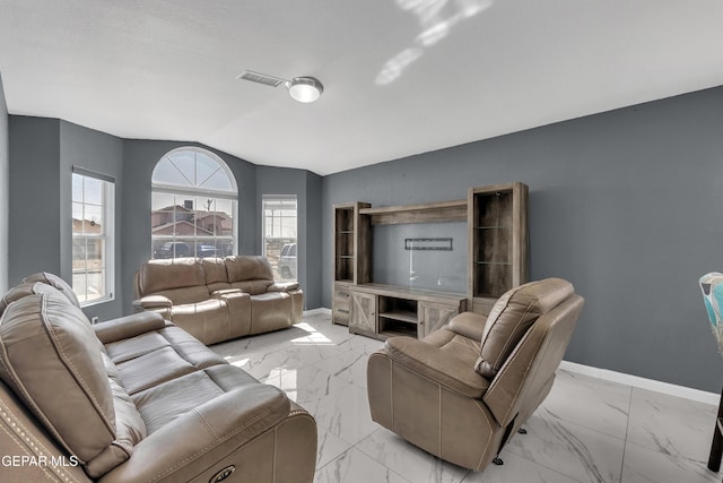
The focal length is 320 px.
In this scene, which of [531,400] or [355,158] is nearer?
[531,400]

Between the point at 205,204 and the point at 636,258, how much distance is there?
5.42 m

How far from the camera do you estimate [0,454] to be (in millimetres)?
732

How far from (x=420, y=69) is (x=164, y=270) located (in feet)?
12.3

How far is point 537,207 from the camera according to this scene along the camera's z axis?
11.0ft

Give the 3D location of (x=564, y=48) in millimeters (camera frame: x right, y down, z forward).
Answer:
(1372, -1307, 2148)

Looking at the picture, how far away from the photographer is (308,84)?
8.70 feet

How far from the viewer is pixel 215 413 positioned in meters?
1.16

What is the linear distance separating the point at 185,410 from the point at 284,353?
84.3 inches

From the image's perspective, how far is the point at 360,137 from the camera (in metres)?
3.92

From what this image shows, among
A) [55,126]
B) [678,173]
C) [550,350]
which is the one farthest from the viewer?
[55,126]

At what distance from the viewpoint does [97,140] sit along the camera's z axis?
12.9 feet

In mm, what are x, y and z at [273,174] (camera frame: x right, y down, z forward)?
(-1501, -1142, 5441)

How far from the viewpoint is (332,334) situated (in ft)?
14.2

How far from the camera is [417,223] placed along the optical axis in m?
4.34

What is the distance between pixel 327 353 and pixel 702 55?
3.97 m

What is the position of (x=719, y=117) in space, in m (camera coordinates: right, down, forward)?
(2.82, -0.98, 2.51)

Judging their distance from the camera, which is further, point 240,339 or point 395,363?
point 240,339

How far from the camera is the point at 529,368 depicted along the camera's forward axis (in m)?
1.49

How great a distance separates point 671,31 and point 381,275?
3723 mm

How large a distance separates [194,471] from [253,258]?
13.2ft

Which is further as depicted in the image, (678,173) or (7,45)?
(678,173)

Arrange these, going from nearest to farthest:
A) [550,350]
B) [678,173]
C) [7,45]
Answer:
[550,350] < [7,45] < [678,173]
